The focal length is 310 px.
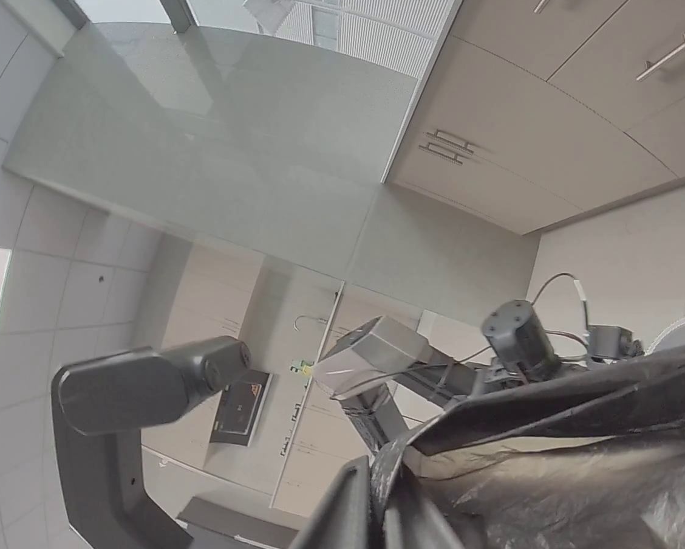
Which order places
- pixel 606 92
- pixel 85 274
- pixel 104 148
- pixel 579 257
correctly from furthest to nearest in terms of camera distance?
pixel 85 274, pixel 104 148, pixel 579 257, pixel 606 92

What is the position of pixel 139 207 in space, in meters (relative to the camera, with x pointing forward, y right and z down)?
(1.216, -0.856, -0.292)

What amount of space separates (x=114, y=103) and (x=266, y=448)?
3.17 metres

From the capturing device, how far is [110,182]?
1239mm

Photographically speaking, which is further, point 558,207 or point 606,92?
point 558,207

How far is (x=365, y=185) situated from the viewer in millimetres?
1282

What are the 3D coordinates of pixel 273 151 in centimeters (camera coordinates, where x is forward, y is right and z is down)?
(127.8, -29.0, -51.0)

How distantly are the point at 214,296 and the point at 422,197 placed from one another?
7.342 ft

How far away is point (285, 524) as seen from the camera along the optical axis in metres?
2.93

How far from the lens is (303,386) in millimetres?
3050

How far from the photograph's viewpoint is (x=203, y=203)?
4.088 ft

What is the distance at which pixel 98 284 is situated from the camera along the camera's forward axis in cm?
240.6

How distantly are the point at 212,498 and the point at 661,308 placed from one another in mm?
4068

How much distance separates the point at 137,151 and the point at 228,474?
317.6 centimetres

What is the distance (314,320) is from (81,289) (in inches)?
83.22

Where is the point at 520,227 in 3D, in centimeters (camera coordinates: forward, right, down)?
(120.7, 74.3, -20.9)

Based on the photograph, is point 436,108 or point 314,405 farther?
point 314,405

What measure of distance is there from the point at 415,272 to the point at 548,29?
0.96m

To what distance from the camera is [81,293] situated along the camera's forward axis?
7.265ft

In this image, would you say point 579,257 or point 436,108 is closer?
point 436,108

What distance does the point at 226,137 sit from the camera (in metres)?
1.28

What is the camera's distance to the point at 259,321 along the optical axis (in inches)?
121.67

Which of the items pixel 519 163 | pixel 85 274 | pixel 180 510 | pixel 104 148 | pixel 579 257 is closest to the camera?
pixel 519 163
